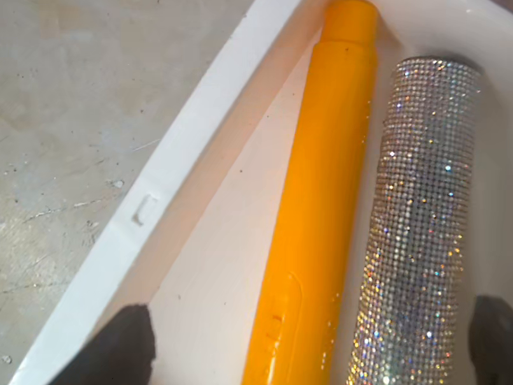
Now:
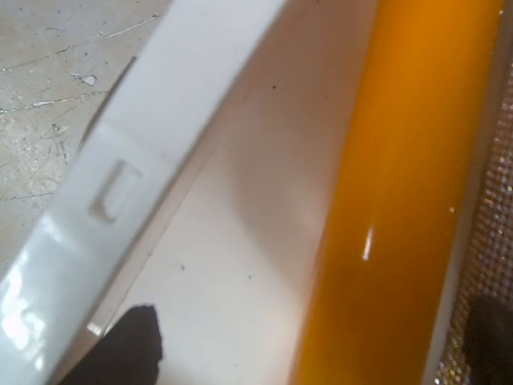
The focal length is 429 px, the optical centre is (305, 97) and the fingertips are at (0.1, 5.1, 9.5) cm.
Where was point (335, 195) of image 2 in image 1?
[273, 237]
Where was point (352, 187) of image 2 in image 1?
[281, 231]
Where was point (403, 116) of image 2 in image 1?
[310, 185]
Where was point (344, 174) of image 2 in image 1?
[277, 223]
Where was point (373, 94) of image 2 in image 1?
[293, 173]
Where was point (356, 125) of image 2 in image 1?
[286, 188]
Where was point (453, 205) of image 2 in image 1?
[345, 236]
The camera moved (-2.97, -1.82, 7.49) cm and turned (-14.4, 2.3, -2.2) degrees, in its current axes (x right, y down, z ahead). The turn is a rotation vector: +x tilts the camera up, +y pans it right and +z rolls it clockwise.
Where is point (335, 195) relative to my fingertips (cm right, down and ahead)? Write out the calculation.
In image 1: (273, 237)
Lens distortion: small
Corrected for the turn = (273, 237) rotated by (14.4, -2.3, 2.2) degrees = (254, 123)
Shift in x = 254 − 335 = -81 px
Pixels from centre = 254 − 305 = -51 px
Depth = (focal length × move right − pixels from centre × move ahead) / shift = (429 × (-2.97) − (-51) × 7.49) / (-81) = (-1274.13 − (-381.99)) / (-81) = -892.14 / (-81) = 11.0 cm
Right of the camera ≈ 0.8 cm
Down from the camera ≈ 2.3 cm
Offset = (right, down, depth) − fingertips = (0.8, 2.3, 11.0) − (0.1, 5.1, 9.5) = (0.7, -2.8, 1.5) cm
Between the fingers? no
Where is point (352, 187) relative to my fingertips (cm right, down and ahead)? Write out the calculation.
In image 1: (281, 231)
Lens distortion: small
Corrected for the turn = (281, 231) rotated by (14.4, -2.3, 2.2) degrees = (262, 118)
Shift in x = 262 − 352 = -90 px
Pixels from centre = 262 − 305 = -43 px
Depth = (focal length × move right − pixels from centre × move ahead) / shift = (429 × (-2.97) − (-43) × 7.49) / (-90) = (-1274.13 − (-322.07)) / (-90) = -952.06 / (-90) = 10.6 cm
Right of the camera ≈ 1.2 cm
Down from the camera ≈ 2.0 cm
Offset = (right, down, depth) − fingertips = (1.2, 2.0, 10.6) − (0.1, 5.1, 9.5) = (1.1, -3.1, 1.1) cm
Between the fingers? no
